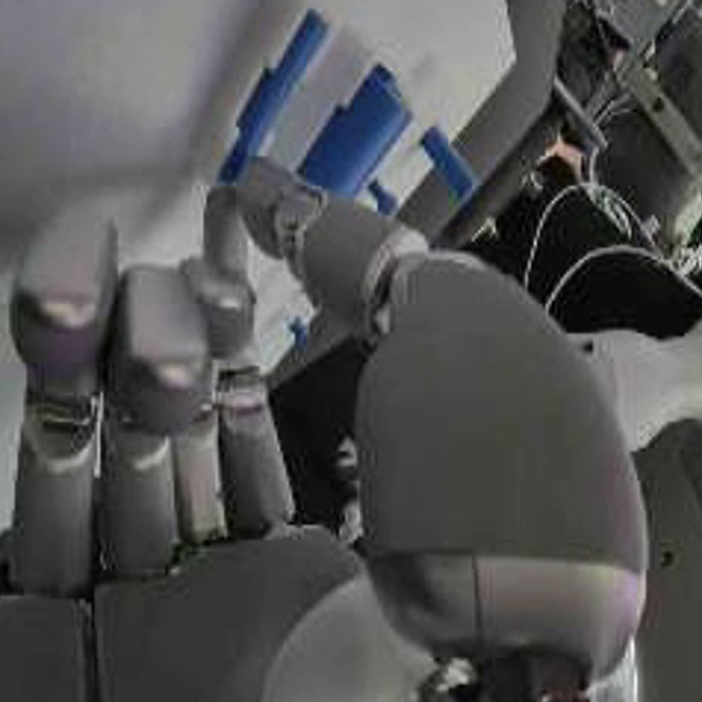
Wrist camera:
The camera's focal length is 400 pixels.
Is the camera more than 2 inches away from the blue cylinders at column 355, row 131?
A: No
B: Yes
B: Yes
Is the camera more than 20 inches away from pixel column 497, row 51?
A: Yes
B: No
B: No
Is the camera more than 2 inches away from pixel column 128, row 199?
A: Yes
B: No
A: Yes
